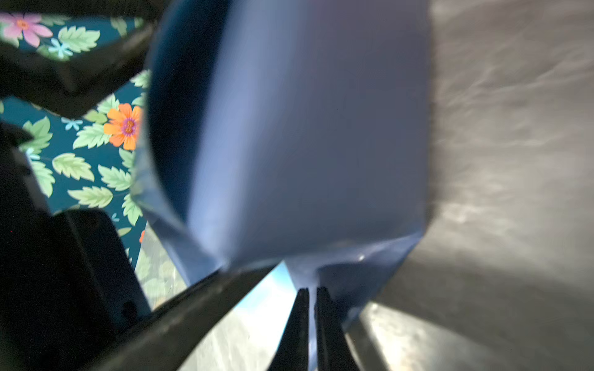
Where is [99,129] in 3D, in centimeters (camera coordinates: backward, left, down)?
(-48.4, 49.8, -10.9)

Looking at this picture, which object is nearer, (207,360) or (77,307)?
(77,307)

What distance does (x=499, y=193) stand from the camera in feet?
0.220

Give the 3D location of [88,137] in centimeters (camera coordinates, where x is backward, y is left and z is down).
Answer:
(-47.3, 51.0, -9.0)

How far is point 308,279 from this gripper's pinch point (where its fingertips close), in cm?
0.8

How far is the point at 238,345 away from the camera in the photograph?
0.148m

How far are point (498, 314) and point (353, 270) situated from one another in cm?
4.8

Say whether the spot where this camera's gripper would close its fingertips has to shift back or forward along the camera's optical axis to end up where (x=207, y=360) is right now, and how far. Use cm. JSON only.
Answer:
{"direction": "forward", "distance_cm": 7.9}

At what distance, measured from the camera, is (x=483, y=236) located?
0.222 feet

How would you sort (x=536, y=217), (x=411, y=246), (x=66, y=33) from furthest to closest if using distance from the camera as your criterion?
(x=66, y=33) > (x=411, y=246) > (x=536, y=217)

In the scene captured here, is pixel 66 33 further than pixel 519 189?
Yes

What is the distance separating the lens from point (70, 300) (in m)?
0.076

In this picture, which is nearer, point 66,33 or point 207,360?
point 207,360

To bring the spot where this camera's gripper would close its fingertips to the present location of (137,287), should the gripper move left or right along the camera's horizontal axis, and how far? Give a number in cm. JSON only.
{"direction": "left", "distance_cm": 7.7}

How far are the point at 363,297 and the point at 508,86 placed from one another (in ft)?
0.300

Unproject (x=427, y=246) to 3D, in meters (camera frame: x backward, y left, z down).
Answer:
(-0.078, -0.044, 0.024)

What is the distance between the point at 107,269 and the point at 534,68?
172mm

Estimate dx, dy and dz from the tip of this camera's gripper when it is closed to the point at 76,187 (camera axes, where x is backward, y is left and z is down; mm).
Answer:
(-369, 527, -32)

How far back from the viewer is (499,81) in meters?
0.072

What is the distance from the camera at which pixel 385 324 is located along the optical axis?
0.273 ft

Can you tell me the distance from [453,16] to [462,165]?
0.062 m

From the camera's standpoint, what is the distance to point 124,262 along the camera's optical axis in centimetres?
9.2

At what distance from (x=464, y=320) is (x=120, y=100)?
2.351 ft

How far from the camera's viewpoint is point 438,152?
0.268 feet

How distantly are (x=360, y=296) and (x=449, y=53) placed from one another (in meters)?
0.103

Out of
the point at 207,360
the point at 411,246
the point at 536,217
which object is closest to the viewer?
the point at 536,217

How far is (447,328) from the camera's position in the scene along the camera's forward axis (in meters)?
0.070
